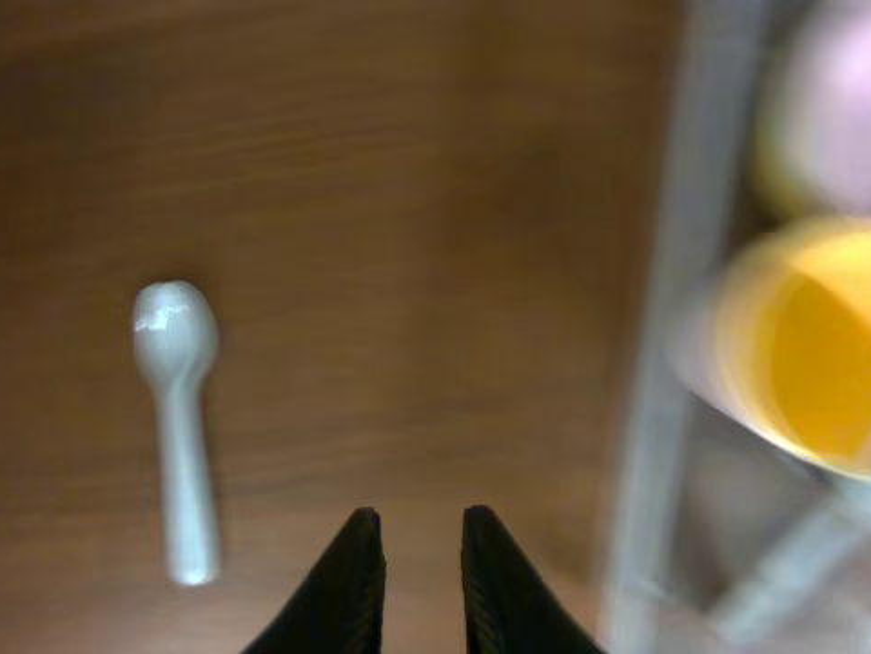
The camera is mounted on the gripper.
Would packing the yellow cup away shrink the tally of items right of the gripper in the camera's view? yes
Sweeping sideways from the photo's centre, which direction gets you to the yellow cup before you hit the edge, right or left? right
